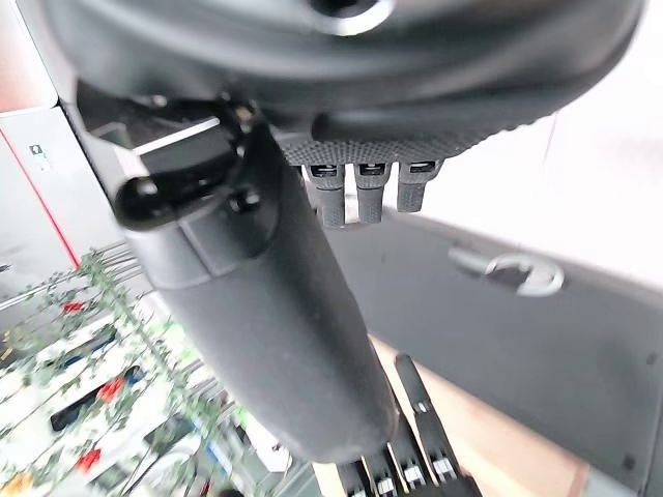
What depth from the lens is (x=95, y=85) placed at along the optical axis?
4.8 cm

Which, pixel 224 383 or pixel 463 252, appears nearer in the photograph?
pixel 224 383

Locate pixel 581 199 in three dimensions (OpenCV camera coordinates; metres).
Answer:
(0.448, -0.102, 0.543)

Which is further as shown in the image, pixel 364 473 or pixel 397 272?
pixel 397 272

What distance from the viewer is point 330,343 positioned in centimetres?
7.4

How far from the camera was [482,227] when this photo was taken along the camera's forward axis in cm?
69.4

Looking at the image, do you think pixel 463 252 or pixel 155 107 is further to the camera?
pixel 463 252

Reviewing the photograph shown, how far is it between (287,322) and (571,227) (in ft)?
2.27

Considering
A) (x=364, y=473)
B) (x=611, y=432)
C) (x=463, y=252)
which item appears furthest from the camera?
(x=463, y=252)

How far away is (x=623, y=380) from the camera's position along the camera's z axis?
0.42m

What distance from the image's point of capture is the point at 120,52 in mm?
43

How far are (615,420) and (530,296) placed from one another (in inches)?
9.23

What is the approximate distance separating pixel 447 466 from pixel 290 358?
0.21 m

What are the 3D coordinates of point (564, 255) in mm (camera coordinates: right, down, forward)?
(462, -4, 603)

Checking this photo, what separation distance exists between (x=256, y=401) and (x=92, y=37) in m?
0.07

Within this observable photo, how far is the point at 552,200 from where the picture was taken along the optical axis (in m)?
0.57

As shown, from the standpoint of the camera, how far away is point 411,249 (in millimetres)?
750

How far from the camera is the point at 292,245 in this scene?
6.1 centimetres

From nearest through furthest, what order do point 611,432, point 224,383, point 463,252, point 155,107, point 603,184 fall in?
1. point 155,107
2. point 224,383
3. point 611,432
4. point 603,184
5. point 463,252

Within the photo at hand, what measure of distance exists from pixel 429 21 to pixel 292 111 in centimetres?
2.4

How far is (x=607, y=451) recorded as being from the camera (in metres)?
0.36

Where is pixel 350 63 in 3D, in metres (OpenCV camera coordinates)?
(0.003, -0.027, 0.043)
